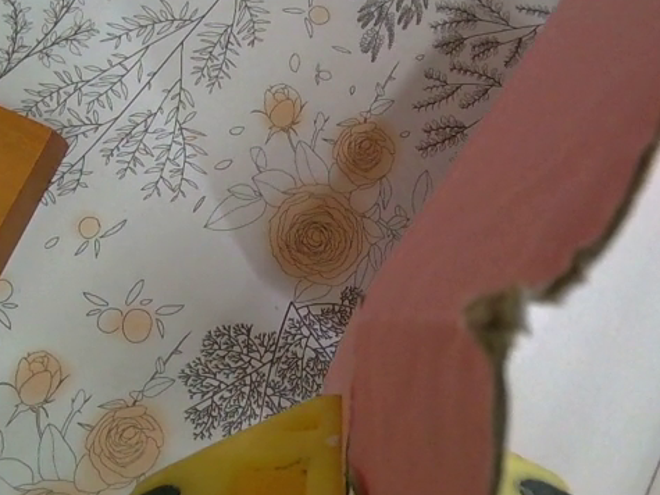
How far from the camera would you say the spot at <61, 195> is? about 21.1 cm
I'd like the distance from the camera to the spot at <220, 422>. about 20.9 cm
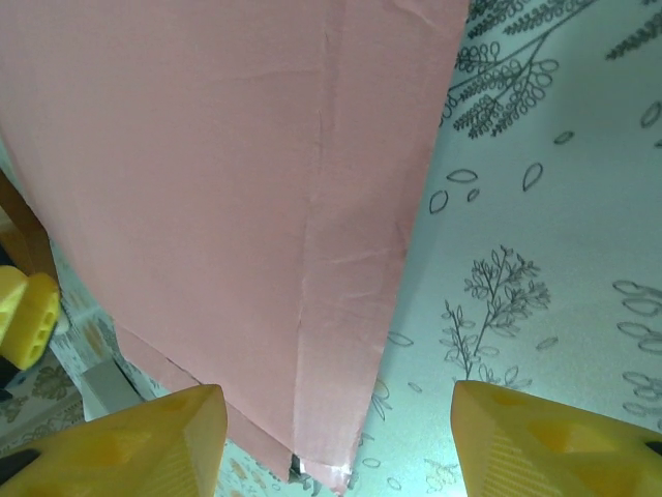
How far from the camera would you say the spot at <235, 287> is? about 15.4 cm
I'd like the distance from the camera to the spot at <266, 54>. about 10.7 cm
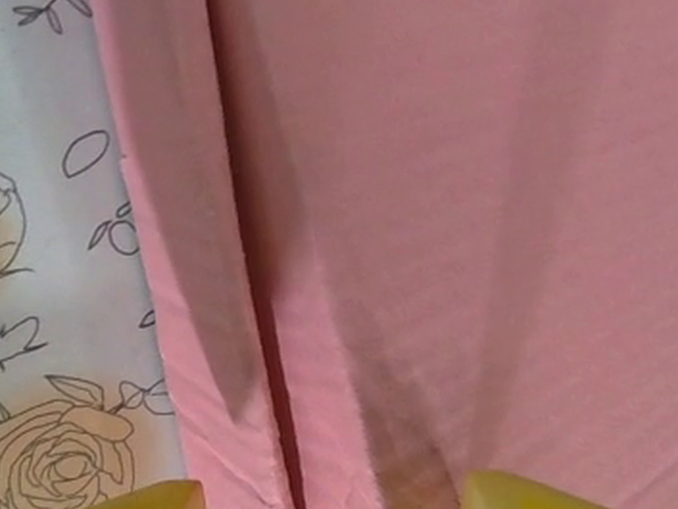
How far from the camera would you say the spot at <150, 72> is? about 8.9 cm
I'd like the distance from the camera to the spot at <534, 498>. about 8.3 cm
